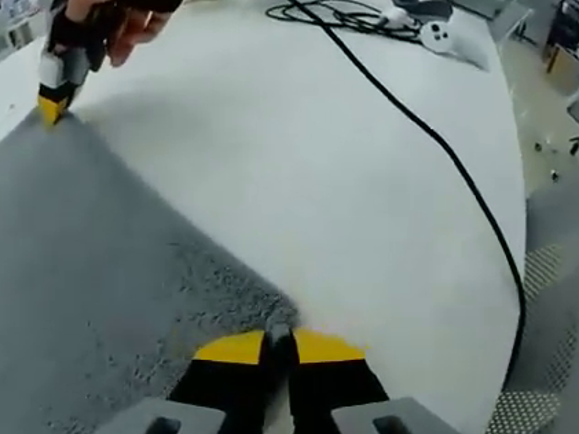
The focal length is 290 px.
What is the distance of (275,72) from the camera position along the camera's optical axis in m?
0.288

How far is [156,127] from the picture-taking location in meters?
0.219

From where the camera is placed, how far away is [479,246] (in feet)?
0.536

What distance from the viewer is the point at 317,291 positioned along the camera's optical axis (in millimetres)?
143

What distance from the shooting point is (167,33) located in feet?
1.276

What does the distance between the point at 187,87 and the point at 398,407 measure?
0.984ft

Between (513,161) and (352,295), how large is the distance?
232 millimetres

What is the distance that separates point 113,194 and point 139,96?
0.141 meters

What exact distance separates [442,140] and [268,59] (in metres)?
0.217

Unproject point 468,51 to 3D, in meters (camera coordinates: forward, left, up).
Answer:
(0.378, -0.313, 0.284)

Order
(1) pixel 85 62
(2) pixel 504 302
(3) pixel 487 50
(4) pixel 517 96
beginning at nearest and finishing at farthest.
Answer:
1. (2) pixel 504 302
2. (1) pixel 85 62
3. (3) pixel 487 50
4. (4) pixel 517 96

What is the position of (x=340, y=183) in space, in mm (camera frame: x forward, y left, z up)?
(189, -33, 22)

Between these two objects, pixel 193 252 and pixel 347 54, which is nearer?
pixel 193 252

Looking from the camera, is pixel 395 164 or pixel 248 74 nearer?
pixel 395 164

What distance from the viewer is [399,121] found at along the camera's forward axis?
24.4 cm

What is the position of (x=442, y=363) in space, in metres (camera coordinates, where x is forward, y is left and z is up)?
(0.120, -0.076, -0.075)

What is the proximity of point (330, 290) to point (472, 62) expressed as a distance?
0.506 m

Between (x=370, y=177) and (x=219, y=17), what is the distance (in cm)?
47.5

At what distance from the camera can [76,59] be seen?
6.41 inches

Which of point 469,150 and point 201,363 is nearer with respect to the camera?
point 201,363

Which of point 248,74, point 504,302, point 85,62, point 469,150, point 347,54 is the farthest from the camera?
point 347,54

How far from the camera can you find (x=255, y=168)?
19.3 cm

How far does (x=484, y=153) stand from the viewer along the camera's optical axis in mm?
228
